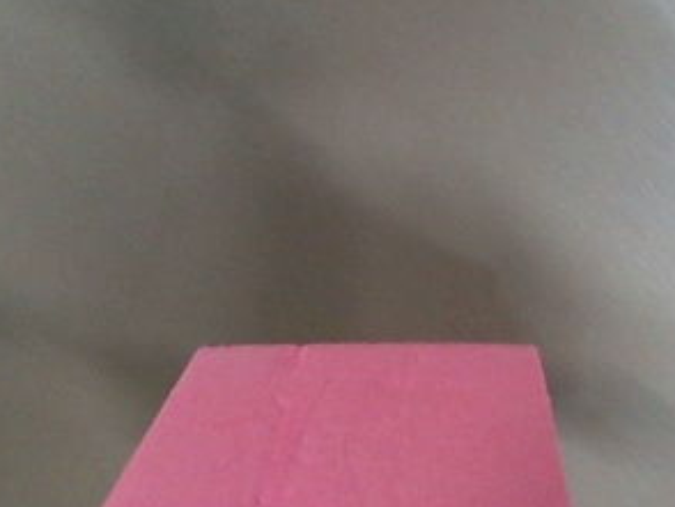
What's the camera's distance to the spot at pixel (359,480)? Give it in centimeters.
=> 12 centimeters.
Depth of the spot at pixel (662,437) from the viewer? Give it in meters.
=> 0.19 meters.
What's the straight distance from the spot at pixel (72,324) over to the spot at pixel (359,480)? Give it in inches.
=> 4 inches.
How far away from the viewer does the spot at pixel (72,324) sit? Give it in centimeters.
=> 21 centimeters.
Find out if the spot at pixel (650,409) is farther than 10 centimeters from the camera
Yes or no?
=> Yes.
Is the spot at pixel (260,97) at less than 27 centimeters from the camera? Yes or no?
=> Yes.
